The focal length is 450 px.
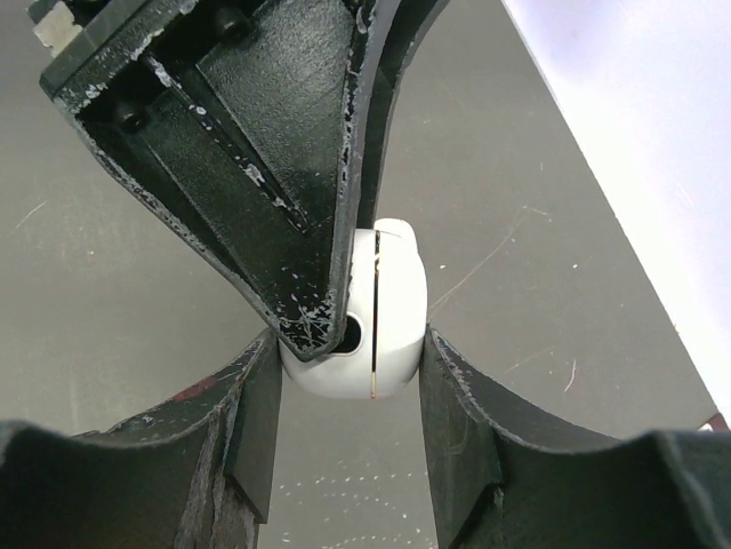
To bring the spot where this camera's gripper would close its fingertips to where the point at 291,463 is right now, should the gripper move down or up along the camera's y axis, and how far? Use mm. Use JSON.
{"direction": "down", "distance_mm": 119}

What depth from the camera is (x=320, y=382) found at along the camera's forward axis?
130mm

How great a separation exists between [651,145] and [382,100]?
1.865 ft

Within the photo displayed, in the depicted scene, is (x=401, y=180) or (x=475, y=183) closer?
(x=401, y=180)

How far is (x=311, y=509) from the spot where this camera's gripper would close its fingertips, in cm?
23.7

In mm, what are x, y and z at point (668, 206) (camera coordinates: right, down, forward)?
(387, -91, 564)

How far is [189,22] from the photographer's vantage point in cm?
8.2

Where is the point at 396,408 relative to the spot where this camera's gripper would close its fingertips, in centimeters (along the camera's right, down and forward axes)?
(3.1, 9.1, 23.3)

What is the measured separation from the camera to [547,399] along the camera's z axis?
1.461ft

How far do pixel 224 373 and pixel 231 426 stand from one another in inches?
0.89

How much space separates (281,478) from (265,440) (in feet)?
0.807

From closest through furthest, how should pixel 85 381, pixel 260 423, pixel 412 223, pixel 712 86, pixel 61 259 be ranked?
pixel 260 423, pixel 85 381, pixel 61 259, pixel 412 223, pixel 712 86

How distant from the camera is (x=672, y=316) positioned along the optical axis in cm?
56.8

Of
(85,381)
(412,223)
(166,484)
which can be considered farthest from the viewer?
(412,223)

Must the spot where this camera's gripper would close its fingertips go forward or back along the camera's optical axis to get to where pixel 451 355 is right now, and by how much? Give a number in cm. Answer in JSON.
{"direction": "back", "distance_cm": 3.0}

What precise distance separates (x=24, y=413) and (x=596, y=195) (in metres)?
0.646

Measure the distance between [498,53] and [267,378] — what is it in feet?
2.136

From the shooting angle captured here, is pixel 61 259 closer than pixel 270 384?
No

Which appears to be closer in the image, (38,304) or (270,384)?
(270,384)

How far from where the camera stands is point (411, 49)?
13.9cm

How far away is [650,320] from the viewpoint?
0.548 meters

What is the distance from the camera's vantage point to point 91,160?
358 millimetres

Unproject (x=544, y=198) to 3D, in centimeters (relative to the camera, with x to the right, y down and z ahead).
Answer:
(22.2, -9.9, 55.2)

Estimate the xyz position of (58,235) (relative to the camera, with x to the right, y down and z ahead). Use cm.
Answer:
(-22.8, -3.2, 33.0)

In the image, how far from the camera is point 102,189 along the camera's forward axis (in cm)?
35.3

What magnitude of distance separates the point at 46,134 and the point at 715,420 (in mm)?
748

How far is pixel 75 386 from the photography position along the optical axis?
30.1 centimetres
